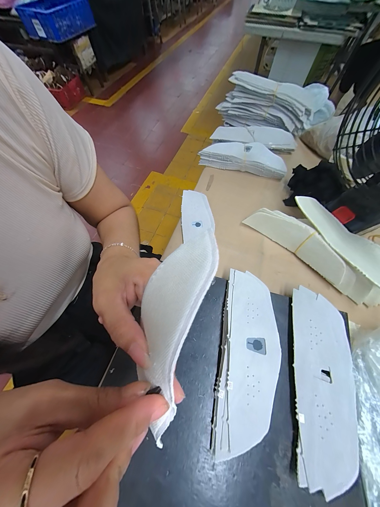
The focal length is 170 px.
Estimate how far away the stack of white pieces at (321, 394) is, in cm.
21.2
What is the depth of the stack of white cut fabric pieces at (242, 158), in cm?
42.6
